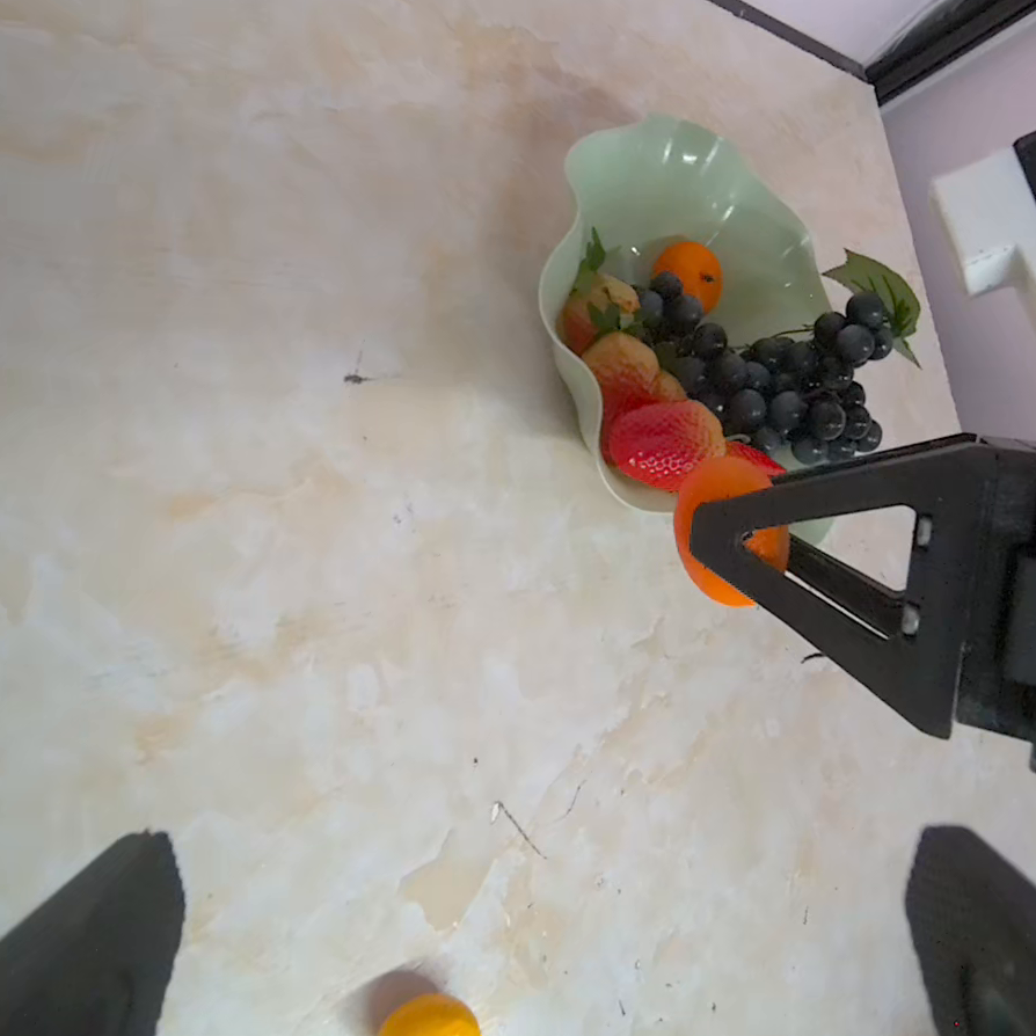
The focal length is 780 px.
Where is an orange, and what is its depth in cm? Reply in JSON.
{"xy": [723, 476], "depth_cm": 24.1}
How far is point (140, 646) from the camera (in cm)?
26.1
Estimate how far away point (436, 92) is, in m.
0.400
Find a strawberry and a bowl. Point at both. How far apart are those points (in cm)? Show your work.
Strawberry: pixel (661, 437), depth: about 34.7 cm
Bowl: pixel (661, 176), depth: about 43.2 cm
Offset in the image plane: about 13.5 cm
Depth offset = 43.2 - 34.7 = 8.5 cm
Straight-line distance = sqrt(offset in the image plane^2 + depth offset^2) = sqrt(13.5^2 + 8.5^2) = 16.0 cm
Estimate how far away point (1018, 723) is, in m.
0.180
